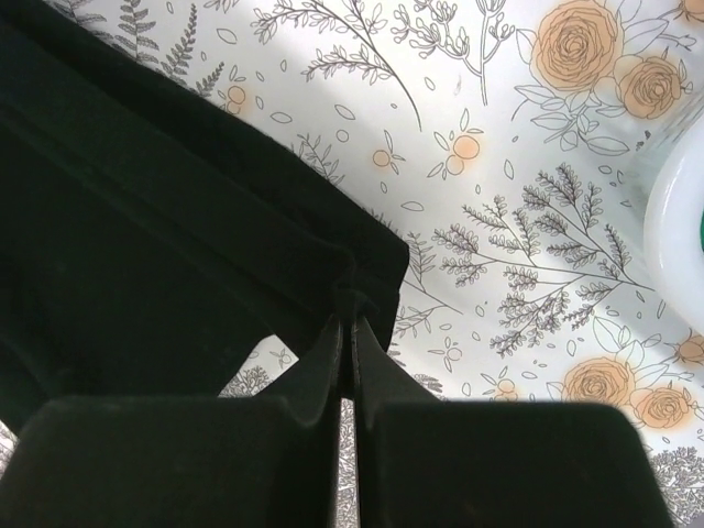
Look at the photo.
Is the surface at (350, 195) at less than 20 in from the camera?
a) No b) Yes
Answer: b)
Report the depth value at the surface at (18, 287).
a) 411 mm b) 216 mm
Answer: b)
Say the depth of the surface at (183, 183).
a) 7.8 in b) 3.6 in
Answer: a)
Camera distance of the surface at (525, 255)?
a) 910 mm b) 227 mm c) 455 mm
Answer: b)
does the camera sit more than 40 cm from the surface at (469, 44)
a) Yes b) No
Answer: b)
